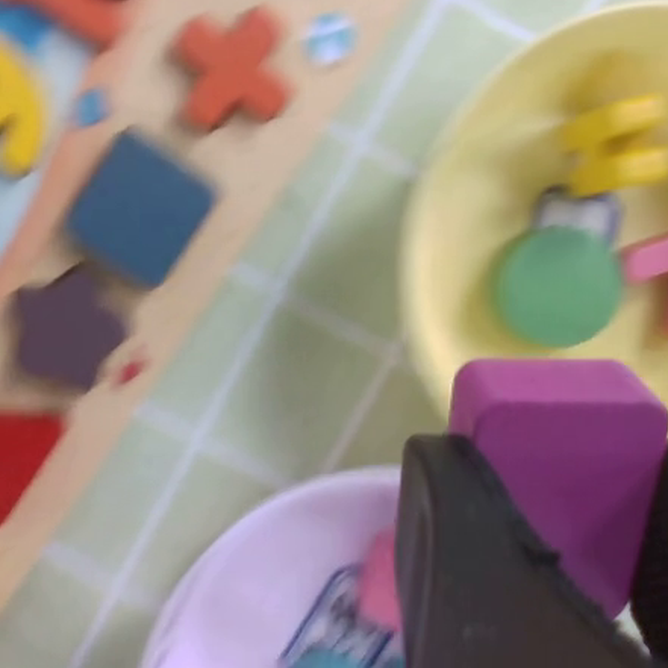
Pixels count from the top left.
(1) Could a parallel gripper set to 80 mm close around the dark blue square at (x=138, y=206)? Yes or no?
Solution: Yes
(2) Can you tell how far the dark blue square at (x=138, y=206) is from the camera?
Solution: 25 cm
